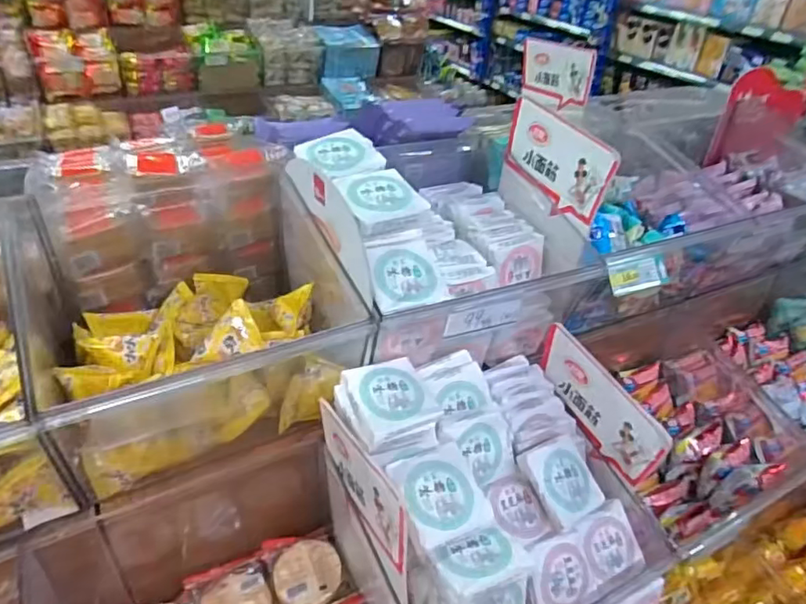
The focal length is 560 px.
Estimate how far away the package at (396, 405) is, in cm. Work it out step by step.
Endpoints: (348, 422), (426, 384)
Real size ≈ 9.2 cm
Size in pixels = √((426 − 348)² + (422 − 384)²) = 87 px
Depth = focal length × real size ÷ size in pixels = 560 × 9.2 ÷ 87 = 59.2 cm
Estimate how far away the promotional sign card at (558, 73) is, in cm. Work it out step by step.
Endpoints: (522, 67), (592, 81)
Real size ≈ 14.0 cm
Size in pixels = √((592 − 522)² + (81 − 67)²) = 71 px
Depth = focal length × real size ÷ size in pixels = 560 × 14.0 ÷ 71 = 110.4 cm
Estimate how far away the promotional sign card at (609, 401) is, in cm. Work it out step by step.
Endpoints: (544, 342), (659, 466)
Real size ≈ 20.4 cm
Size in pixels = √((659 − 544)² + (466 − 342)²) = 169 px
Depth = focal length × real size ÷ size in pixels = 560 × 20.4 ÷ 169 = 67.6 cm
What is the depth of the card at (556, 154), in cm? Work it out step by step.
Endpoints: (509, 135), (605, 192)
Real size ≈ 14.3 cm
Size in pixels = √((605 − 509)² + (192 − 135)²) = 112 px
Depth = focal length × real size ÷ size in pixels = 560 × 14.3 ÷ 112 = 71.5 cm
